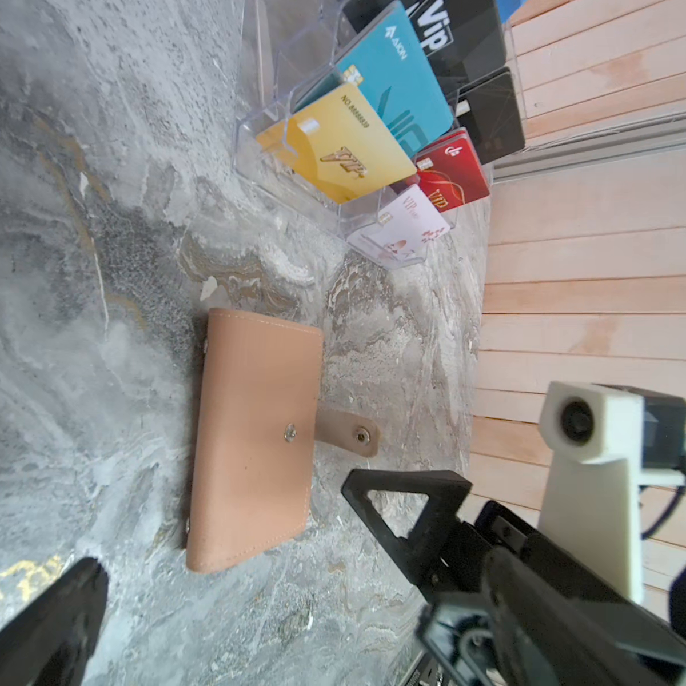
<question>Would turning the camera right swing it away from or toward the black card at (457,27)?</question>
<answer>toward</answer>
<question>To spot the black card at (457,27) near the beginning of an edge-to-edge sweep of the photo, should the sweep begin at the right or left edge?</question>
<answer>right</answer>
